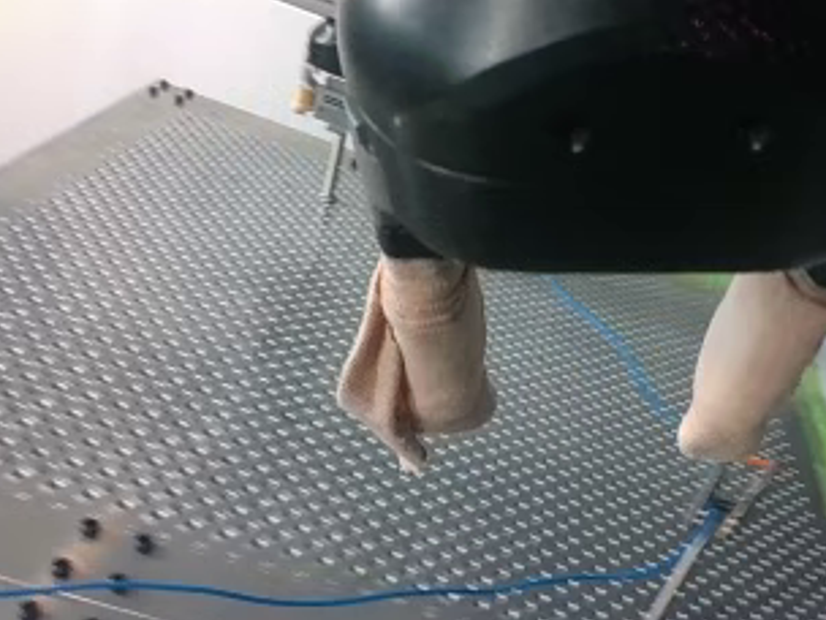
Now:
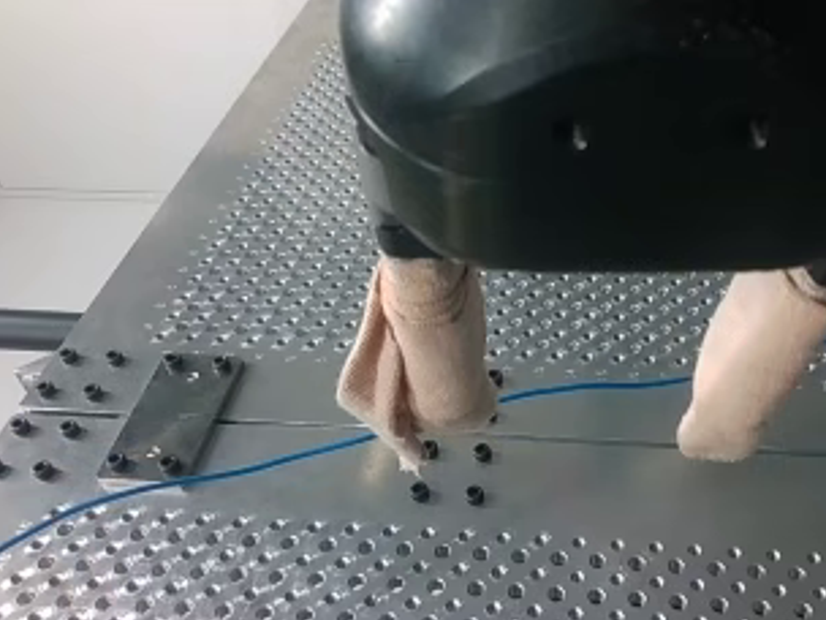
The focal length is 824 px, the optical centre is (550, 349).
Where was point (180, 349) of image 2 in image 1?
out of view
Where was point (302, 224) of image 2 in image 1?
[9, 317]
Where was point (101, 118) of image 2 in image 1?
out of view
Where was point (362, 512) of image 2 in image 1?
out of view
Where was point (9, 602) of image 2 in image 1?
out of view
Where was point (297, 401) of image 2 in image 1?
out of view
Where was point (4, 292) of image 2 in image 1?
out of view
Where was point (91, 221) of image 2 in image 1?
out of view
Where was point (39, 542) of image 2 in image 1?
out of view
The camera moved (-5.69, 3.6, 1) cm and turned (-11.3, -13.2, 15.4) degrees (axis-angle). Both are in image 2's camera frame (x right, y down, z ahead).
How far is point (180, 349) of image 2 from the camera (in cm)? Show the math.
In image 1: out of view, so can't triangulate
Depth by eye ≈ 53.5 cm
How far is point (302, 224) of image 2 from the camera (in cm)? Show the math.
In image 1: (9, 317)
Lens distortion: small
With the camera's turn undone = (9, 317) rotated by (11.3, 13.2, -15.4) degrees = (232, 273)
Disparity in x = 232 − 302 = -70 px
Pixels from centre = 232 − 550 = -318 px
Depth = (focal length × move right − pixels from centre × move ahead) / disparity = (824 × (-5.69) − (-318) × 1) / (-70) = (-4688.56 − (-318)) / (-70) = -4370.56 / (-70) = 62.4 cm
